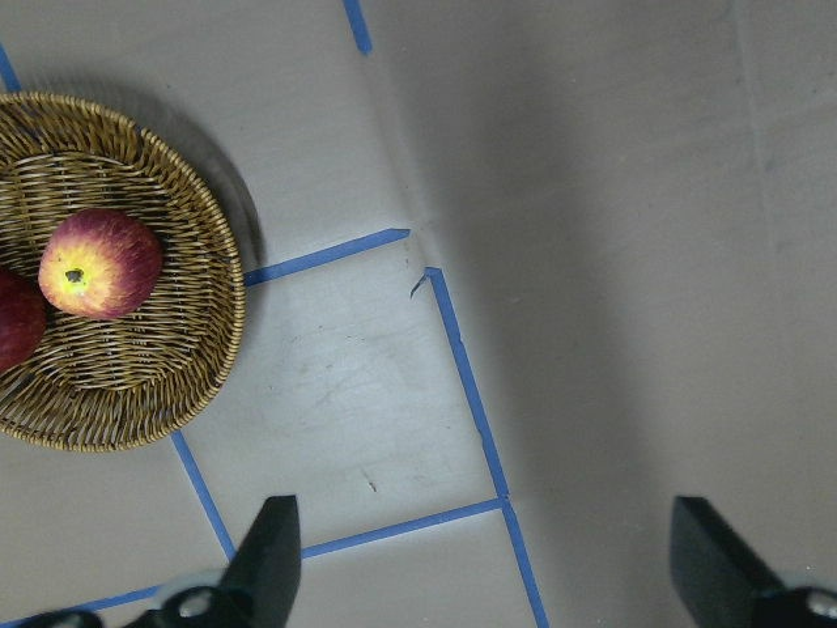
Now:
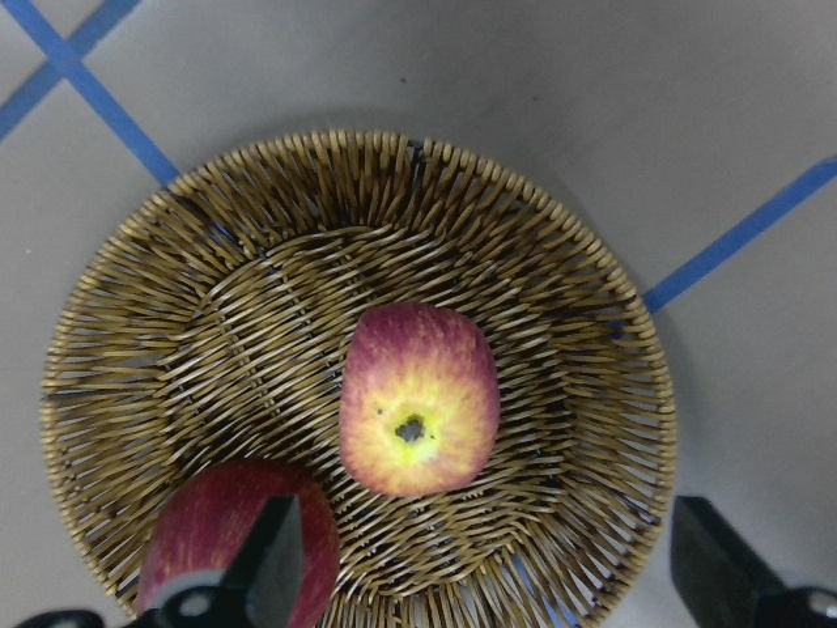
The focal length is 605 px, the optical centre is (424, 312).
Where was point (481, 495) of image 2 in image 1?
[145, 344]
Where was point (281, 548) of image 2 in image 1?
on the gripper
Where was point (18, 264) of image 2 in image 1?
out of view
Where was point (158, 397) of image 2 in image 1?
out of view
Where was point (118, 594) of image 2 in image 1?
out of view
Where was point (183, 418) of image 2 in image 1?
out of view
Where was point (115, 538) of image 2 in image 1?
out of view
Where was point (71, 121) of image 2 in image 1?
out of view
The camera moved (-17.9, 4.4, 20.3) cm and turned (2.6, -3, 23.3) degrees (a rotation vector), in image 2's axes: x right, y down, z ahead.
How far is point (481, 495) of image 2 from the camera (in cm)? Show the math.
Match in image 1: (145, 344)
Lens distortion: small
With the camera's turn undone = (145, 344) rotated by (-2.6, 3, -23.3) degrees = (220, 470)
Parallax in x = 220 - 481 = -261 px
Pixels from centre = 220 - 424 = -204 px
Depth = (focal length * move right - pixels from centre * move ahead) / parallax = (605 * (-17.9) - (-204) * 20.3) / (-261) = (-10829.5 - (-4141.2)) / (-261) = -6688.3 / (-261) = 25.6 cm
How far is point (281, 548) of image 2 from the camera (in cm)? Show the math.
Match in image 1: it moves with the camera, so can't triangulate
Depth ≈ 13.1 cm
